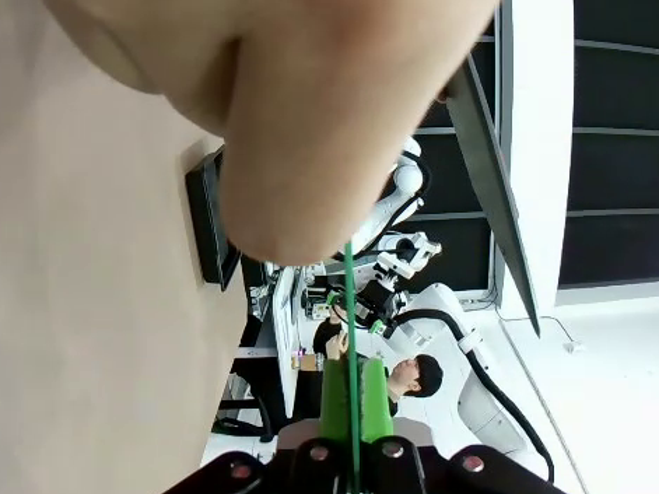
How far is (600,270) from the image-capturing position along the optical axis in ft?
17.00

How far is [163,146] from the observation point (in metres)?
0.57

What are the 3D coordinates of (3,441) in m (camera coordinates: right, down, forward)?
(-0.200, 0.116, 0.247)

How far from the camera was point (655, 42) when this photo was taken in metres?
4.15

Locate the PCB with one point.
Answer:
(354,391)

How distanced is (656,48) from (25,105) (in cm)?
561.5

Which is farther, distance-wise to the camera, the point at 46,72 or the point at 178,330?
the point at 178,330

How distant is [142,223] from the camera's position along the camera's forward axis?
502mm

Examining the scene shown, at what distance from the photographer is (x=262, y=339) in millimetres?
2145

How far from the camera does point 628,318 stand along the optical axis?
189.17 inches

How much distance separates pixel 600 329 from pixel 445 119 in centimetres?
269.6

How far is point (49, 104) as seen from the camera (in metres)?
0.32

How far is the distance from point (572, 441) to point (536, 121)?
2813mm

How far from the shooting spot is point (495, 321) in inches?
199.27

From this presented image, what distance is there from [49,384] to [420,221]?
194.78 inches

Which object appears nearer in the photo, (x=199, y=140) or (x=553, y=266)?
(x=199, y=140)

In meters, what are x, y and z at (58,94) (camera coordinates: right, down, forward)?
(-0.208, -0.115, 0.336)
